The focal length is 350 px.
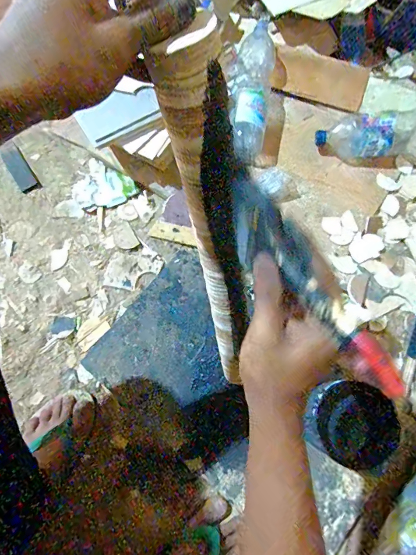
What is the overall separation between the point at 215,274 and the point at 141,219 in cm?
38.2

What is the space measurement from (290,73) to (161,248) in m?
0.516

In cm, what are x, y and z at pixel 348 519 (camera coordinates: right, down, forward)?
(21.5, 37.0, 53.0)

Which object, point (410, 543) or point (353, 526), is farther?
point (353, 526)

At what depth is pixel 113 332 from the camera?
2.130ft

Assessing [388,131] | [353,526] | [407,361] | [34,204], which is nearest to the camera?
[353,526]

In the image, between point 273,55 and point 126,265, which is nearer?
point 126,265

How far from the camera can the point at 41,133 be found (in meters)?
0.851

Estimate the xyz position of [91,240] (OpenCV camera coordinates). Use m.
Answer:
(-0.244, -0.076, 0.724)

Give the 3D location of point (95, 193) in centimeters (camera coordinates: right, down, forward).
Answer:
(-24.1, -18.0, 74.5)

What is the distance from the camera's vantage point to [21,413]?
606 millimetres

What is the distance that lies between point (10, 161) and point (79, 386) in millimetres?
553

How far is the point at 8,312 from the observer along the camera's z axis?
0.679 meters

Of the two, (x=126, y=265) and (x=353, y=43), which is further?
(x=353, y=43)

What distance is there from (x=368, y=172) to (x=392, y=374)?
16.62 inches

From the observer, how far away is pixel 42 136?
851 mm

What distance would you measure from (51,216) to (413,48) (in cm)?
90.0

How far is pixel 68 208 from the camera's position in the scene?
2.470 ft

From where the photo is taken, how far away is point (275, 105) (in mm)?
804

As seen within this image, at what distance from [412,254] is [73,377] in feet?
2.264

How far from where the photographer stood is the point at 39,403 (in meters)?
0.610

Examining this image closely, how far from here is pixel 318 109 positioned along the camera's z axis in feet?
2.627

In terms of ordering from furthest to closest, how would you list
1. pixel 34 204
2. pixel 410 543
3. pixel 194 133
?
pixel 34 204 → pixel 410 543 → pixel 194 133
